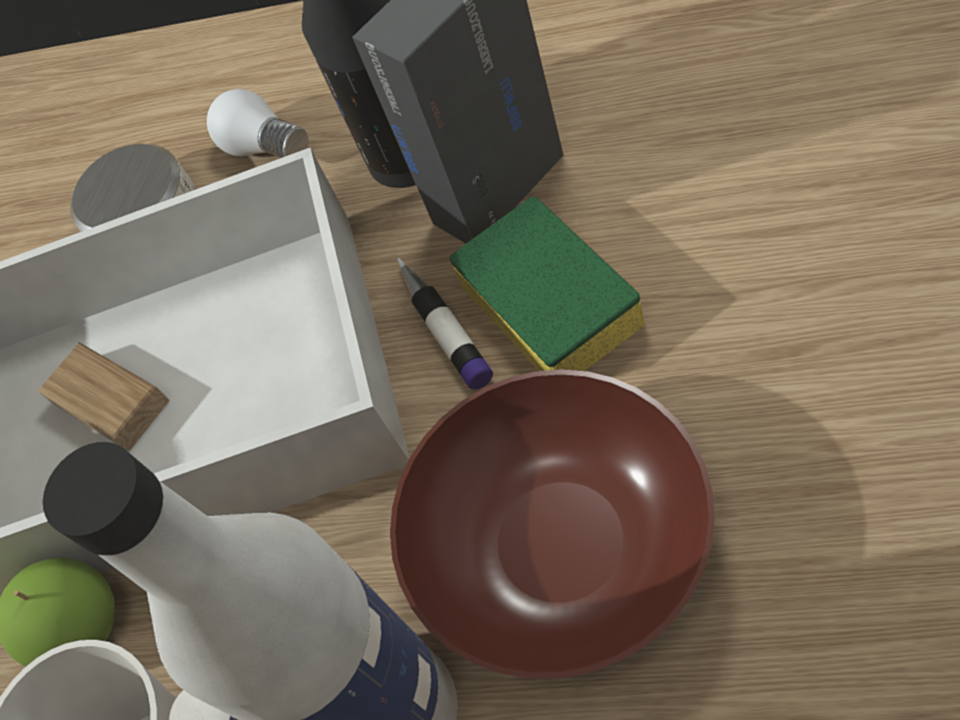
what is the distance from camera to the block seen at x=104, y=396 minus the distance to point x=923, y=651
(in meters)
It's 0.161 meters farther away.

I'd like the distance from the camera to the sponge seen at x=547, y=289. (in meters)
0.640 meters.

Can you tell how far the bottle seen at x=248, y=601 is from the camera? (in meters)
Around 0.373 meters.

Estimate how far the bottle seen at x=248, y=601 lies from the sponge seen at x=547, y=289 in the physical scene. (in meters)
They're about 0.319 meters apart.

depth from camera for the box seen at x=464, y=104
(in meters)
Approximately 0.623 meters.

Point x=91, y=221 is how far from the camera? (in meters)
Roughly 0.754 meters from the viewpoint.

How far away from the viewer does point x=340, y=581 sit? (in meters)
Roughly 0.411 meters.

What distance is point x=586, y=571 from the camera at? (in meters)
Close to 0.580 meters.

